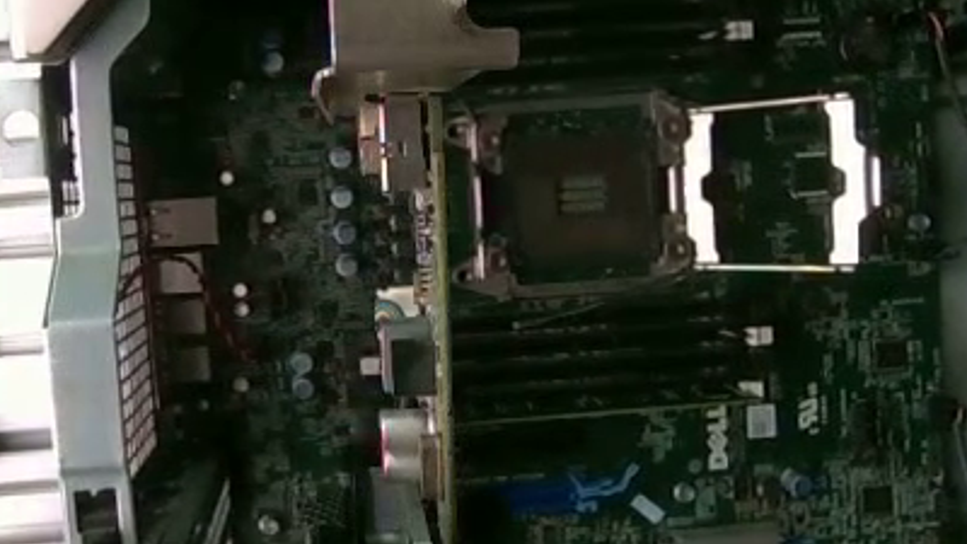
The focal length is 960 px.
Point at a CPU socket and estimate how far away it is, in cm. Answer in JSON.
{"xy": [578, 177], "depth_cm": 36.7}
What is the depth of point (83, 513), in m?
0.222
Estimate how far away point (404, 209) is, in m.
0.365
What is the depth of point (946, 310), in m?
0.391
